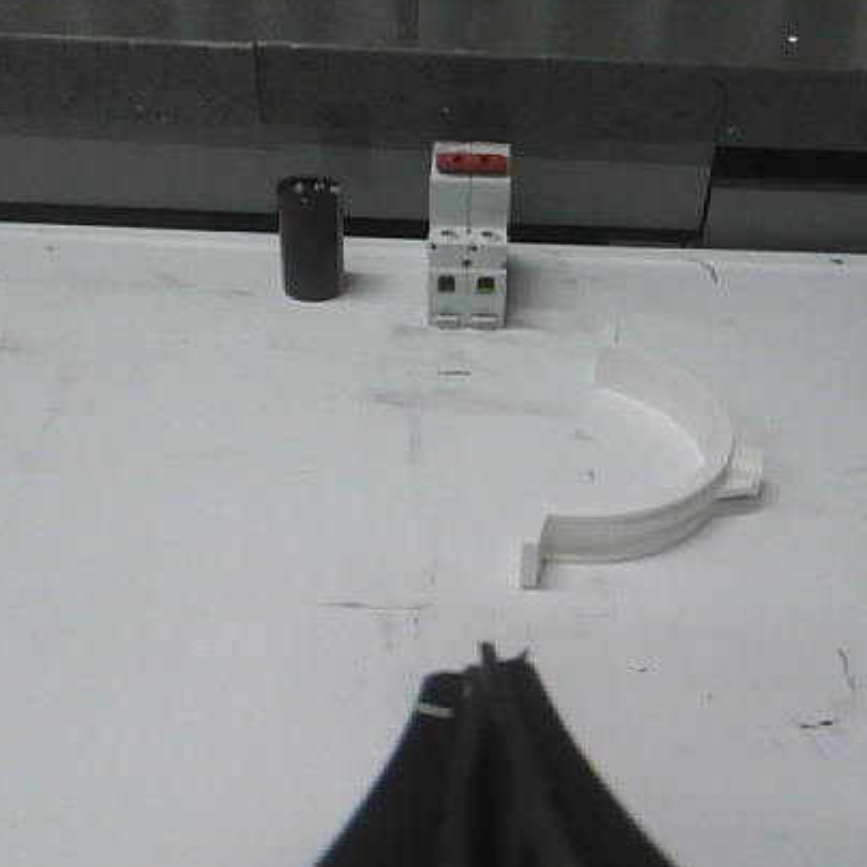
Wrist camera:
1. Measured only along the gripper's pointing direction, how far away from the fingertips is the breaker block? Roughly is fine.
approx. 37 cm
